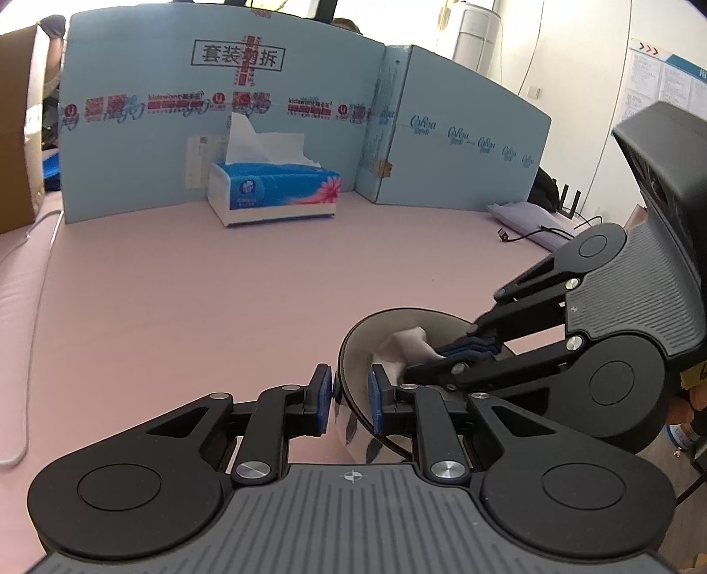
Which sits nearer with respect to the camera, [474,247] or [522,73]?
[474,247]

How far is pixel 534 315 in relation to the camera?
0.491 feet

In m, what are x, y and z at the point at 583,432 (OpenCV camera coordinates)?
(0.072, 0.043, 0.078)

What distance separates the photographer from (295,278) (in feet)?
0.984

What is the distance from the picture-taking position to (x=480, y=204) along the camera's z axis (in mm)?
660

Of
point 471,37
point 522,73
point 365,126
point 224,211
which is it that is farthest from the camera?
point 522,73

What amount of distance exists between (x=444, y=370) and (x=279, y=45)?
44.6cm

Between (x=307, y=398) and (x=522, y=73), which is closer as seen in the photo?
(x=307, y=398)

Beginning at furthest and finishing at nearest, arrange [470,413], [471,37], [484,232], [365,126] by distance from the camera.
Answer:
[471,37], [484,232], [365,126], [470,413]

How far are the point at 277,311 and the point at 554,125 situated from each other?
7.740 feet

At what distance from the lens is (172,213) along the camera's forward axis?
14.45 inches

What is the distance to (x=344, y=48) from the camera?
0.397m

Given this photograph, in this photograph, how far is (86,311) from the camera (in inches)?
7.81

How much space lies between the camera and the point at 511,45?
5.627 ft

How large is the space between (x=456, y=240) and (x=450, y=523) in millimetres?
476

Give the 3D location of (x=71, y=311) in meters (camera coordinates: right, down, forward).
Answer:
(-0.224, 0.013, 0.193)

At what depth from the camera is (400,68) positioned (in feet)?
1.366

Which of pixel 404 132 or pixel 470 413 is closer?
pixel 470 413

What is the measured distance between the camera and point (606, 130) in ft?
4.689

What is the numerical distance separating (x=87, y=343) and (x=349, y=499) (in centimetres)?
22.4

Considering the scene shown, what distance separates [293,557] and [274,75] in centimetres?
48.7

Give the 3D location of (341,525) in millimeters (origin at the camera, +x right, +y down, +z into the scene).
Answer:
(-2, 36, 43)

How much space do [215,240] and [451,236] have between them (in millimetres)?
338
